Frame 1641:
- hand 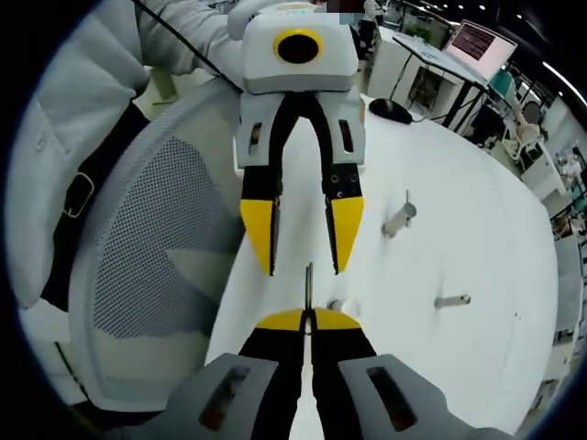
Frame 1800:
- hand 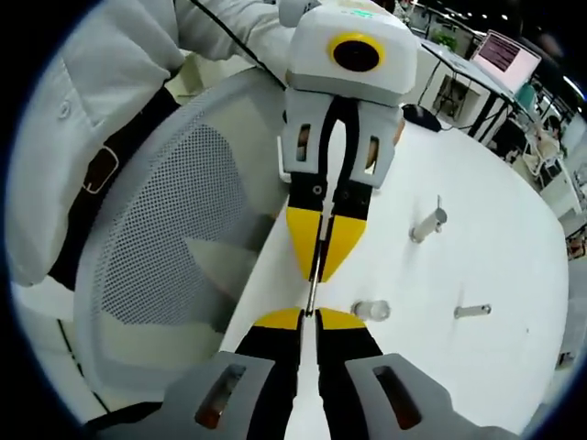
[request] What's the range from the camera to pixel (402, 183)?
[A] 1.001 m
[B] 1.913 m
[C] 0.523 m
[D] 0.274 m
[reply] D
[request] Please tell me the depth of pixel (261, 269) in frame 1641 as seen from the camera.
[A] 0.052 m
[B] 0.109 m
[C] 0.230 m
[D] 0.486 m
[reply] C
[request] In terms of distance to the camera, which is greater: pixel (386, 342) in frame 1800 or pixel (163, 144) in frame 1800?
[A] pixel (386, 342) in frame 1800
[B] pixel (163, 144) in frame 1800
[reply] A
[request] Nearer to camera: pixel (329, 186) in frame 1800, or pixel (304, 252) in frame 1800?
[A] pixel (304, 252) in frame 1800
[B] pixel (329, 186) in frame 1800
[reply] A
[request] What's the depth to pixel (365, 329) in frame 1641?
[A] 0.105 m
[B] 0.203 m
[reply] B
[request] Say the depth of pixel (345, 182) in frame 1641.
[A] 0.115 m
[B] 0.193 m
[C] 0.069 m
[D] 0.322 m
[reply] A
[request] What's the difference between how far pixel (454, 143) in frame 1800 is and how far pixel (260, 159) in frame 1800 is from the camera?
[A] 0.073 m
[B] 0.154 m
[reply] A
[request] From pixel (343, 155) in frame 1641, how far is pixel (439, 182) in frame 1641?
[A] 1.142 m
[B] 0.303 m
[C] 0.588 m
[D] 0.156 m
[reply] B
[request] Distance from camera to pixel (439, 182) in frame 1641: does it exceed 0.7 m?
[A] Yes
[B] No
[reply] B
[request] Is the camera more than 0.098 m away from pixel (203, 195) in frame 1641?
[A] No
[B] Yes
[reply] B
